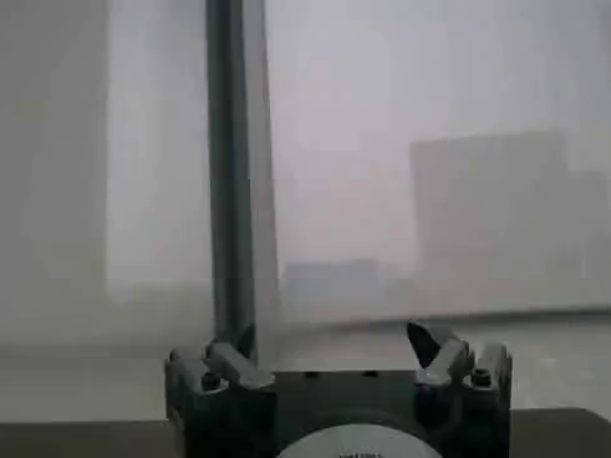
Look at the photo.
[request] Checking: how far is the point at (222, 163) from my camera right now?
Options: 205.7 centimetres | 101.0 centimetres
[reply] 101.0 centimetres
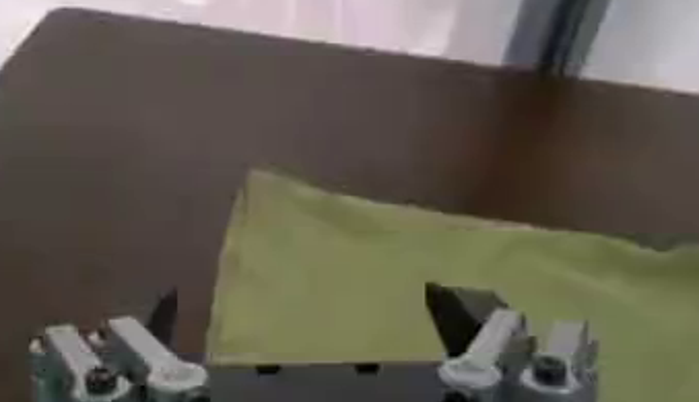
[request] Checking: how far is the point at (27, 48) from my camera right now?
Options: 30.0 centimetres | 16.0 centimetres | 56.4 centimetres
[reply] 56.4 centimetres
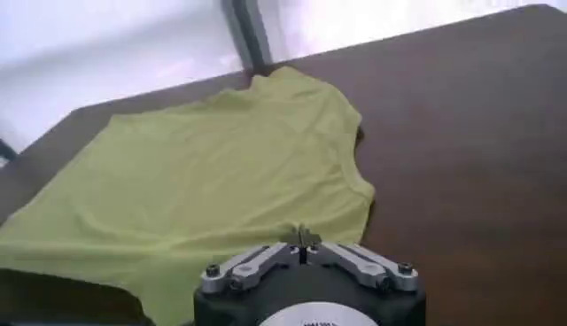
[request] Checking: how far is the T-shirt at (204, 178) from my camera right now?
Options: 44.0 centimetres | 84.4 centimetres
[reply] 44.0 centimetres
